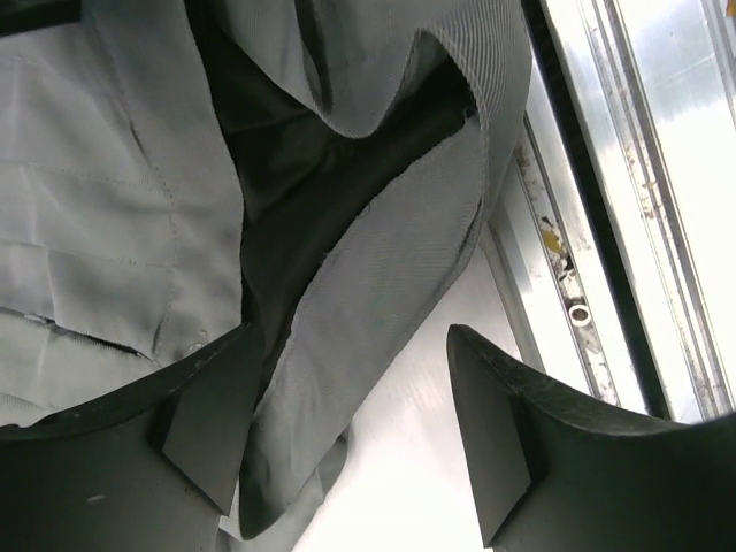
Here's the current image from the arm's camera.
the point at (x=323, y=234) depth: 15.0 cm
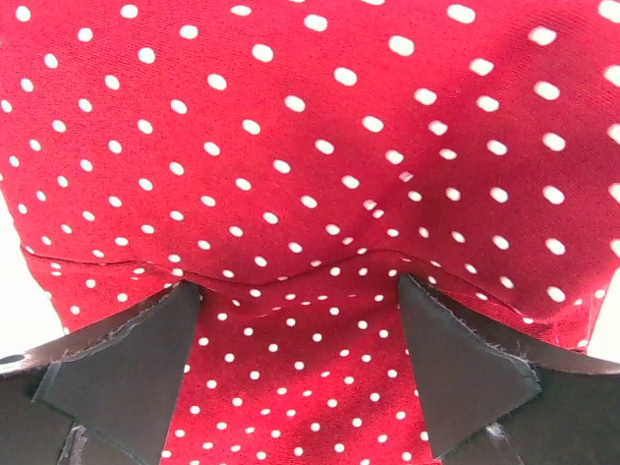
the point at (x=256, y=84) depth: 10.5 cm
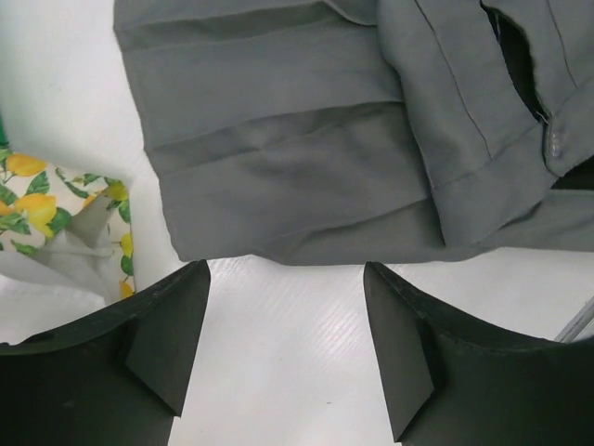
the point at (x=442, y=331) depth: 7.7 cm
